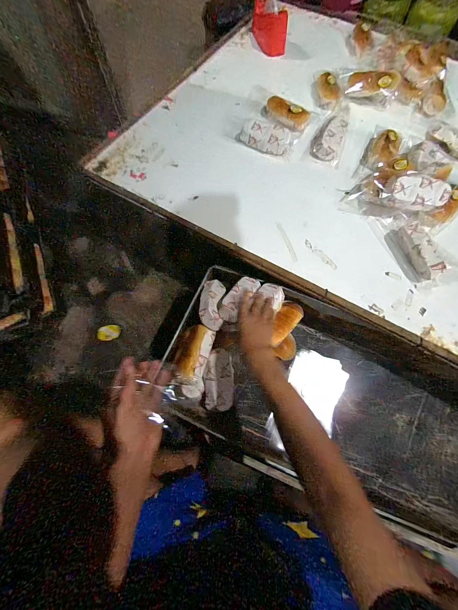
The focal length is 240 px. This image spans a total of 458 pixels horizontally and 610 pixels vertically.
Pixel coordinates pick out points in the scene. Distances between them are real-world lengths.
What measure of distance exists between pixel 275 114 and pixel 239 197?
1.087 ft

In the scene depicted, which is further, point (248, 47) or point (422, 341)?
point (248, 47)

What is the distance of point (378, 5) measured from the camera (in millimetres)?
1513

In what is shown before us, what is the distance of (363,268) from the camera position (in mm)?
570

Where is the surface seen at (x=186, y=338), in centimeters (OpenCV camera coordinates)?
(-10.3, 8.2, 57.9)

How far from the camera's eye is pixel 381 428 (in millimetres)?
579

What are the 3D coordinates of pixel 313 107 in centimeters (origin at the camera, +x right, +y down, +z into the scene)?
(27.6, -64.6, 77.6)

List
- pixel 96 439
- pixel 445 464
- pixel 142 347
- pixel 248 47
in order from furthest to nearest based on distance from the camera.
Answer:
pixel 248 47 → pixel 445 464 → pixel 142 347 → pixel 96 439

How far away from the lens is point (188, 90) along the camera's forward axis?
81.2 centimetres

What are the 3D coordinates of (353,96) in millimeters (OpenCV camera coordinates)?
(415, -693, 787)

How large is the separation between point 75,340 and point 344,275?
557 millimetres

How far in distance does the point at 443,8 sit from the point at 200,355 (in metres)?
2.56

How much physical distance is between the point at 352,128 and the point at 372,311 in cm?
62.6

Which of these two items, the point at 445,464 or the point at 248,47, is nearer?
the point at 445,464

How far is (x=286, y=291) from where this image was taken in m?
0.64

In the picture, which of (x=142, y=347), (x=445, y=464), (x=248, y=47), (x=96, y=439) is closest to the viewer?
(x=96, y=439)

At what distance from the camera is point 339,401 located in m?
0.59

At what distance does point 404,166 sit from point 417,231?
0.651 feet

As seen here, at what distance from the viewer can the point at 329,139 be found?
67.5 cm

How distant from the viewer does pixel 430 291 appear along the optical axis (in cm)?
54.8

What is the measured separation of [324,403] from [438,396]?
0.29 meters

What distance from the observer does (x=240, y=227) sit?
610 mm
